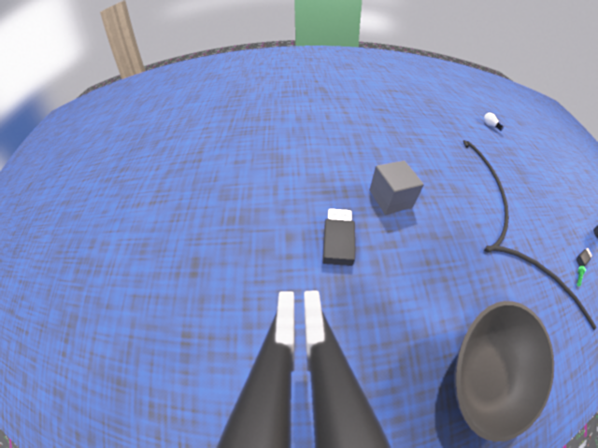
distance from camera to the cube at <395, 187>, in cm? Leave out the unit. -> 17.4
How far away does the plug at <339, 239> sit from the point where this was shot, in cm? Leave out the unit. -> 17.2
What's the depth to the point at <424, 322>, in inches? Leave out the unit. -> 5.7
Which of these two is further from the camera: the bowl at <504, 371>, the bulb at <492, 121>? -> bulb
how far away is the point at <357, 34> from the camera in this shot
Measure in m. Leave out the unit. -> 1.100
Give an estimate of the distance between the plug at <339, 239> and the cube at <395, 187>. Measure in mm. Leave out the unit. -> 58
